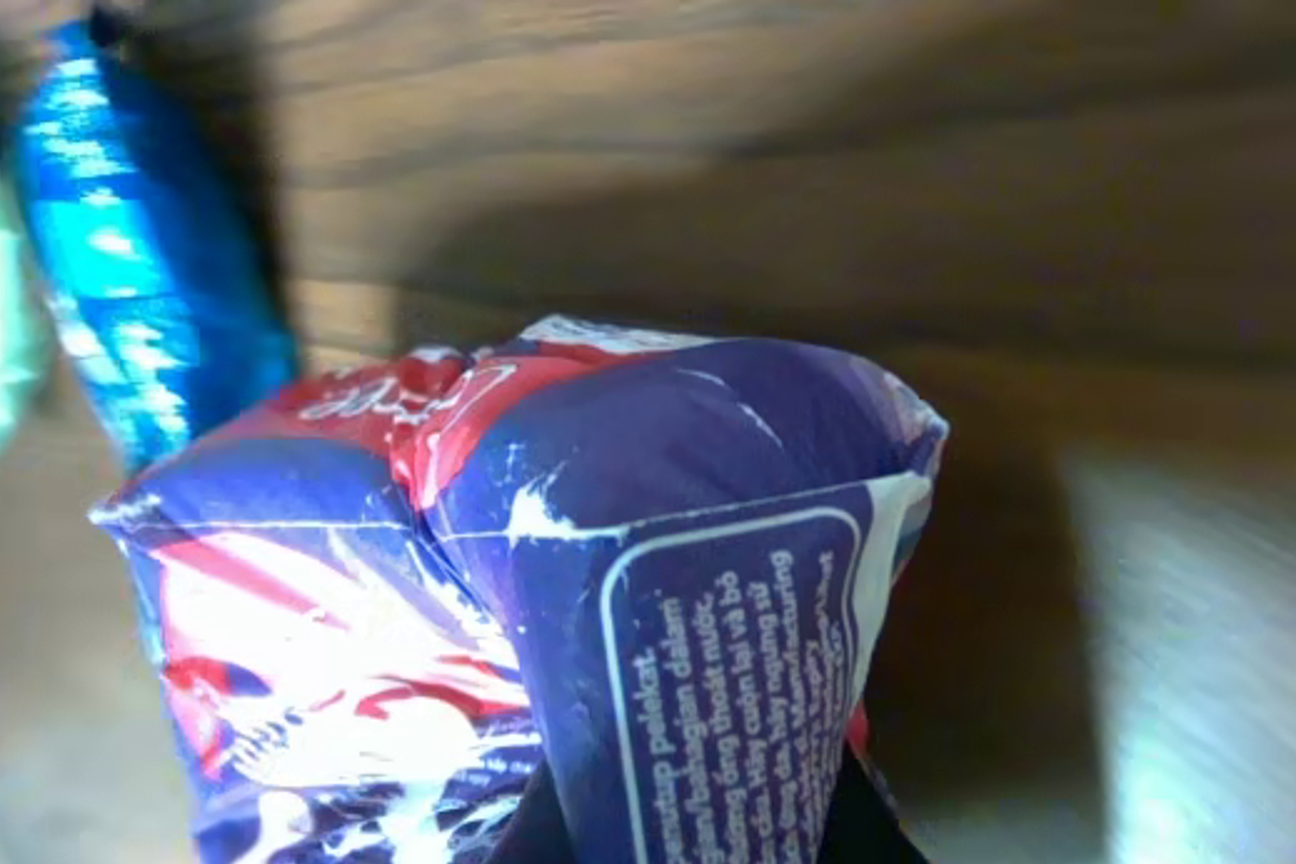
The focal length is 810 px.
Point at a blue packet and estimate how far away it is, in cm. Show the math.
Location: (171, 333)
Endpoints: (49, 274), (224, 184)
Apparent size = √((224 − 49)² + (274 − 184)²) = 197 px
True size ≈ 3.5 cm
Depth = focal length × true size / apparent size = 810 × 3.5 / 197 = 14.4 cm
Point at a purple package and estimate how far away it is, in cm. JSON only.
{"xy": [620, 500], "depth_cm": 6.7}
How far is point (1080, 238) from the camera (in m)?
0.09
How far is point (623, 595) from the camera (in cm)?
6.3
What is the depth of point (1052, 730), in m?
0.11
